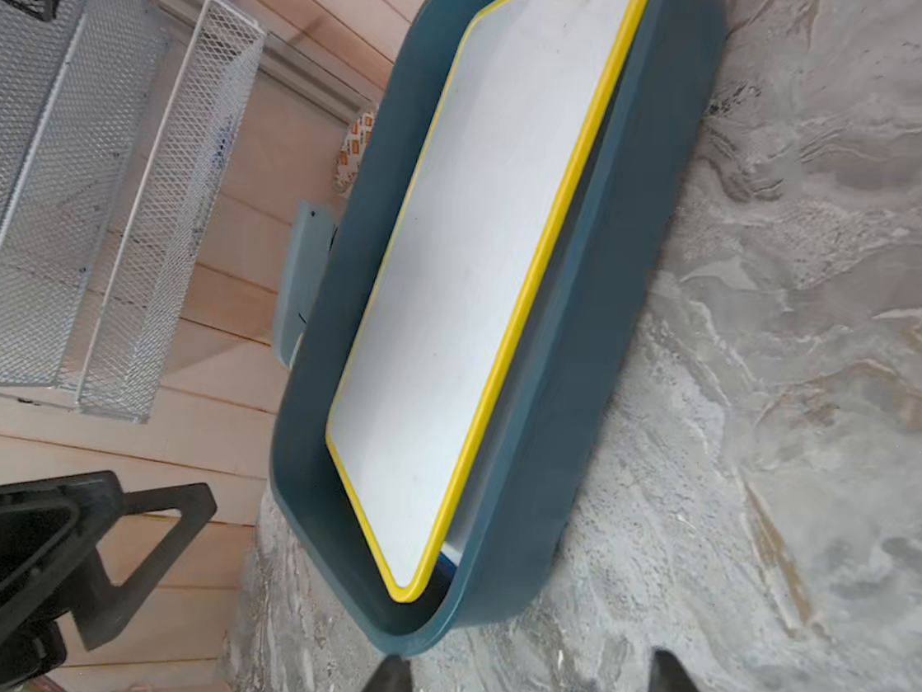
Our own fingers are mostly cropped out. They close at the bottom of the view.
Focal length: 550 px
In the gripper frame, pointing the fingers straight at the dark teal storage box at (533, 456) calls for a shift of 0.1 cm left and 4.4 cm down.
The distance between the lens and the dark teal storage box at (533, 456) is 22.7 cm.
